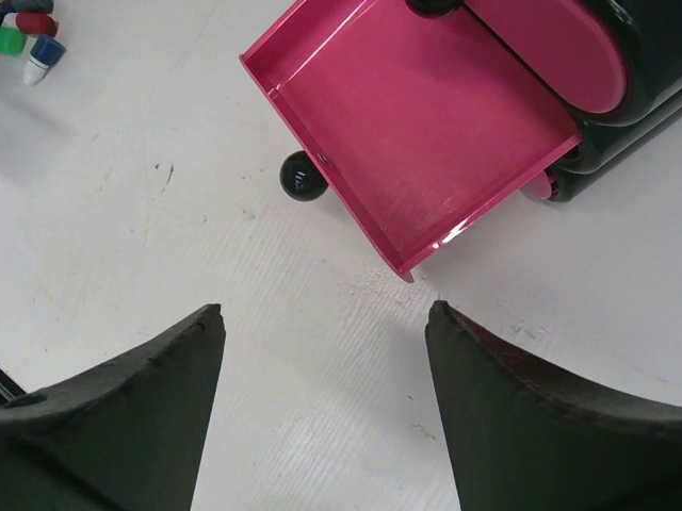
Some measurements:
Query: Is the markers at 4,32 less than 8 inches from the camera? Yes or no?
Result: no
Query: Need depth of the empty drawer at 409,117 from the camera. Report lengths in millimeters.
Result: 281 millimeters.
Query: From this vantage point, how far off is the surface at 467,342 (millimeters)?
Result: Roughly 108 millimeters.
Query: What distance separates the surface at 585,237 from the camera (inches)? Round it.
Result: Maybe 12 inches.
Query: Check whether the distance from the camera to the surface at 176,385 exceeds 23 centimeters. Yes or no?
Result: no
